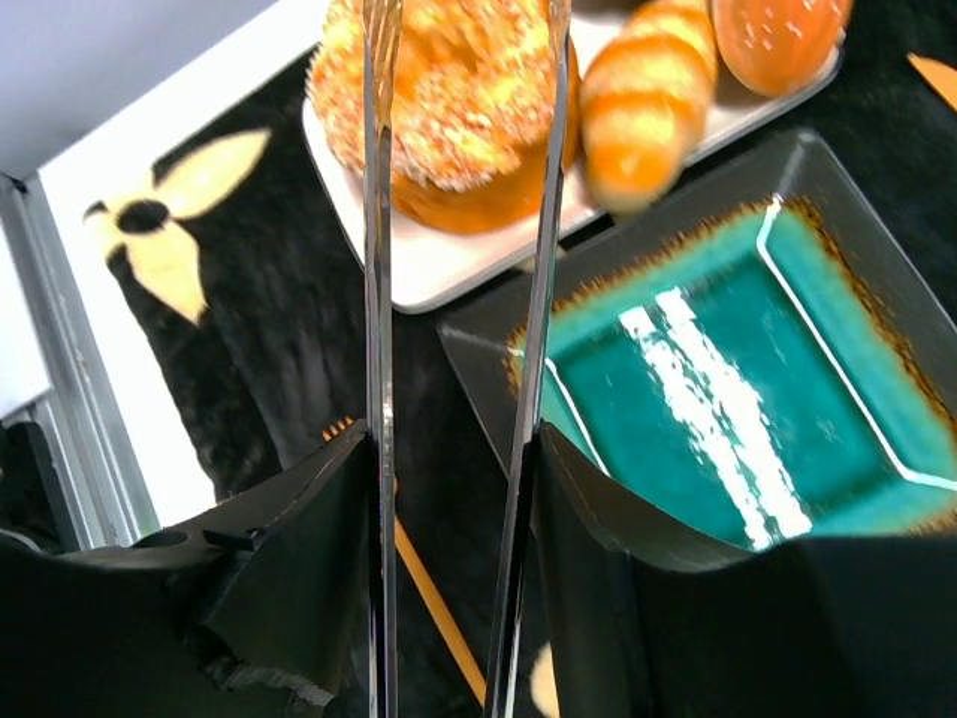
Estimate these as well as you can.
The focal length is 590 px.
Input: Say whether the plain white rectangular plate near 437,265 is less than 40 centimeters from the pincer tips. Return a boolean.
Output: True
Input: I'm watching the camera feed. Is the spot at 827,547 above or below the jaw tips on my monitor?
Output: Below
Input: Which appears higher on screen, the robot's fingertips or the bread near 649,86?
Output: The bread near 649,86
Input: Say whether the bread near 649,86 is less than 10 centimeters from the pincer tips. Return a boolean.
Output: False
